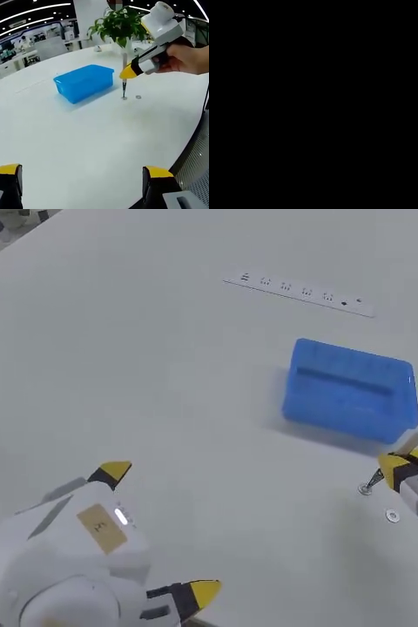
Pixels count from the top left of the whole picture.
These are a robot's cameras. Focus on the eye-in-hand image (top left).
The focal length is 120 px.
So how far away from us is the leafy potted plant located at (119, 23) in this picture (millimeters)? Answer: It's roughly 574 mm from the lens.
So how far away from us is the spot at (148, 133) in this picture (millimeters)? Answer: It's roughly 228 mm from the lens.
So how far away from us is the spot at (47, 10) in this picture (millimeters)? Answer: It's roughly 3373 mm from the lens.
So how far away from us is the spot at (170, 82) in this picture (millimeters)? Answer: It's roughly 399 mm from the lens.
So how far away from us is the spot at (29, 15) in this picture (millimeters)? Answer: It's roughly 3179 mm from the lens.
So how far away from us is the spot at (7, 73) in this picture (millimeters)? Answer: It's roughly 1880 mm from the lens.
